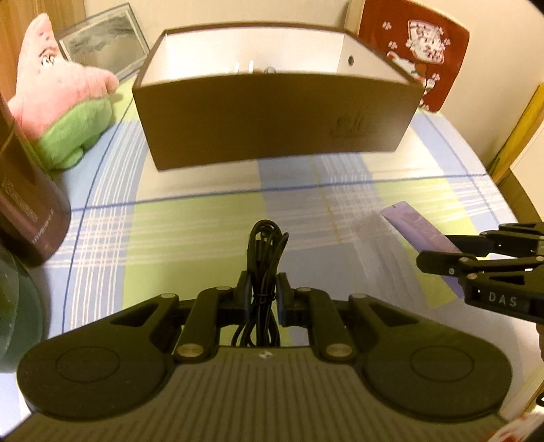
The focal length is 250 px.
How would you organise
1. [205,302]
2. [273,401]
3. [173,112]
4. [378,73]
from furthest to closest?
[378,73] → [173,112] → [205,302] → [273,401]

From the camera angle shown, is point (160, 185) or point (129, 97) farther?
point (129, 97)

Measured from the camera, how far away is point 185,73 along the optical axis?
40.5cm

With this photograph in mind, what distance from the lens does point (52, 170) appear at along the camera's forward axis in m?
0.28

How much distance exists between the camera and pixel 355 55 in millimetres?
378

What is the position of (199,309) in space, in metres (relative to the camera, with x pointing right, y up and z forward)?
(-0.023, -0.032, 0.082)

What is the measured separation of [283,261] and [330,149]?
6.62 inches

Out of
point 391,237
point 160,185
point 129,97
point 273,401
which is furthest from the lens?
point 129,97

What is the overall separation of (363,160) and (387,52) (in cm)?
26.1

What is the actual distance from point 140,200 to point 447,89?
0.60 meters

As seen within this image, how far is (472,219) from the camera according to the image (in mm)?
280

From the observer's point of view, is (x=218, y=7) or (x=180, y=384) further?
(x=218, y=7)

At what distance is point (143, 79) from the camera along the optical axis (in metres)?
0.23

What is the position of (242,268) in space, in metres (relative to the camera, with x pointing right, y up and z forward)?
(-0.021, -0.048, 0.230)

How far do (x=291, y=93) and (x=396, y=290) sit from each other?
225mm

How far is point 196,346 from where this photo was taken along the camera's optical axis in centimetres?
6.1

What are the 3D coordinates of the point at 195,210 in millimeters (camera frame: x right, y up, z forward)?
(-74, 6, 264)

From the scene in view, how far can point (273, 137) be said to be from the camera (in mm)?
284

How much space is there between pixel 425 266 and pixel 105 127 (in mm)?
444

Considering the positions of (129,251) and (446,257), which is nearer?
(446,257)

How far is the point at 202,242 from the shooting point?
243mm

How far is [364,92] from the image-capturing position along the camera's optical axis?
0.24 m

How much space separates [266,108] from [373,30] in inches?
12.58
